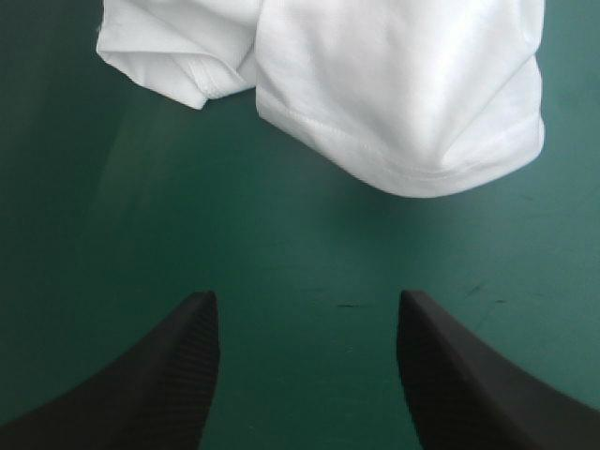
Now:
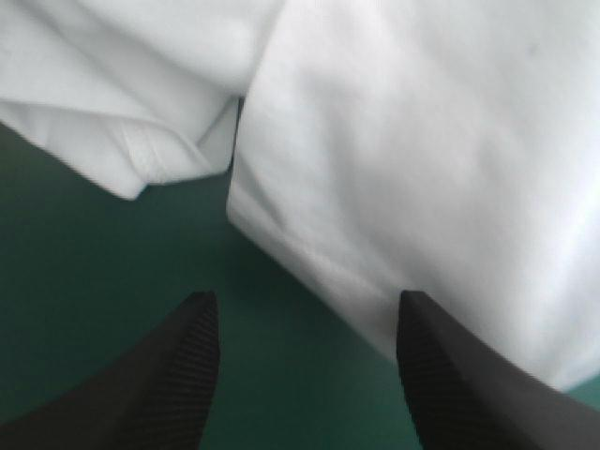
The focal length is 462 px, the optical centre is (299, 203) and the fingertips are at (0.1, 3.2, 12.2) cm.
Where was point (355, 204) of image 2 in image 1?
[327, 83]
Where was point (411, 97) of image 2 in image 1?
[350, 8]
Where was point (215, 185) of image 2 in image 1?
[247, 97]
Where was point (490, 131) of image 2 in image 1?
[390, 19]
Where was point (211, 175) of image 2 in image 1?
[247, 89]
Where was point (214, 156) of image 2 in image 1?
[248, 76]
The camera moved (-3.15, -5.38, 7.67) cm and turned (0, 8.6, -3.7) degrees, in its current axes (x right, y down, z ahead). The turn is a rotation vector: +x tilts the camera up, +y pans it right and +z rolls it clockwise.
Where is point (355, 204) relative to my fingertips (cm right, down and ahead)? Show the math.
In image 1: (327, 83)
Lens distortion: small
With the camera's turn undone = (327, 83) rotated by (0, -8.6, 3.7) degrees = (265, 83)
Shift in y = 83 − 204 = -121 px
Pixels from centre = 83 − 203 = -120 px
Depth = (focal length × move down − pixels from centre × move ahead) / shift = (462 × (-5.38) − (-120) × 7.67) / (-121) = (-2485.56 − (-920.4)) / (-121) = -1565.16 / (-121) = 12.9 cm
Right of the camera = (x − centre x) × depth / focal length = (355 − 299) × 12.9 / 462 = 1.6 cm
Down from the camera = (y − centre y) × depth / focal length = (204 − 203) × 12.9 / 462 = 0.0 cm
Offset = (right, down, depth) − fingertips = (1.6, 0.0, 12.9) − (0.1, 3.2, 12.2) = (1.5, -3.2, 0.7) cm
Between the fingers? no
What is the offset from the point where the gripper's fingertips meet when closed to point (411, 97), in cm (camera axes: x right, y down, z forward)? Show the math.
In image 1: (350, 8)
Lens distortion: small
With the camera's turn undone = (350, 8) rotated by (0, -8.6, 3.7) degrees = (293, 11)
Shift in x = 293 − 411 = -118 px
Pixels from centre = 293 − 299 = -6 px
Depth = (focal length × move right − pixels from centre × move ahead) / shift = (462 × (-3.15) − (-6) × 7.67) / (-118) = (-1455.3 − (-46.02)) / (-118) = -1409.28 / (-118) = 11.9 cm
Right of the camera = (x − centre x) × depth / focal length = (411 − 299) × 11.9 / 462 = 2.9 cm
Down from the camera = (y − centre y) × depth / focal length = (97 − 203) × 11.9 / 462 = -2.7 cm
Offset = (right, down, depth) − fingertips = (2.9, -2.7, 11.9) − (0.1, 3.2, 12.2) = (2.8, -5.9, -0.3) cm
Between the fingers? no
